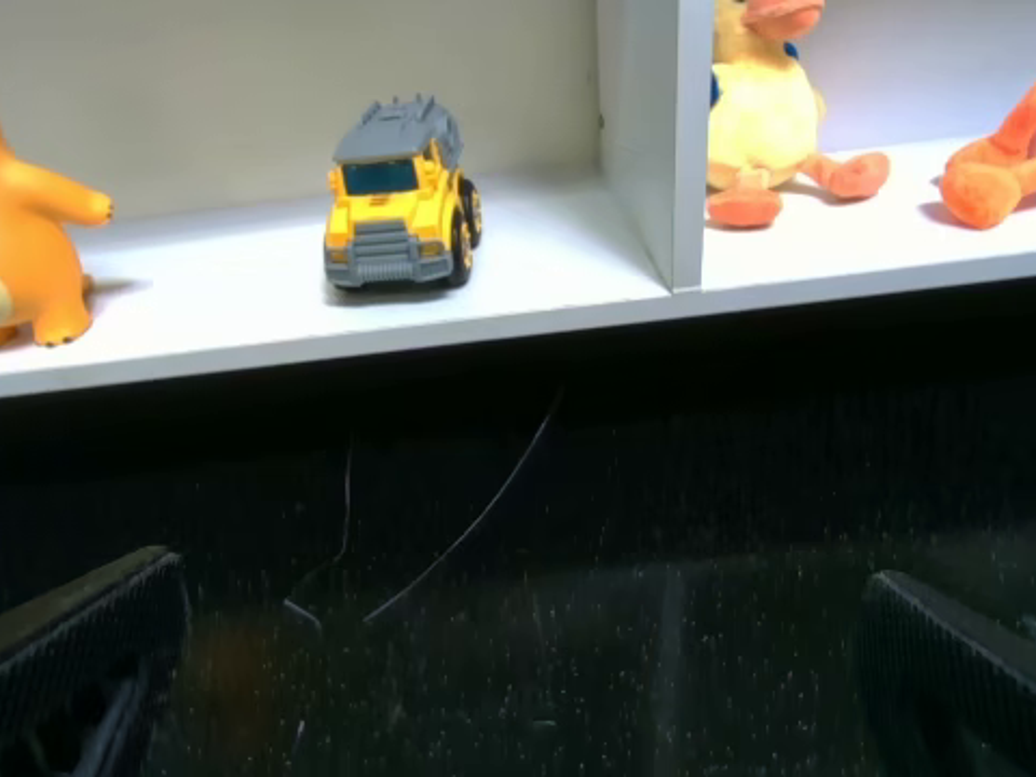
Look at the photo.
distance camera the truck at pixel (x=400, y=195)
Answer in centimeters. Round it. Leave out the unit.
31
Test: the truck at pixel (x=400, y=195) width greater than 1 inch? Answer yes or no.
yes
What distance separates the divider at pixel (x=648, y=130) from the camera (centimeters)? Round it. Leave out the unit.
30
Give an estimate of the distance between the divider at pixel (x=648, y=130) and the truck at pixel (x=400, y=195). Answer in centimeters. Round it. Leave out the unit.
11
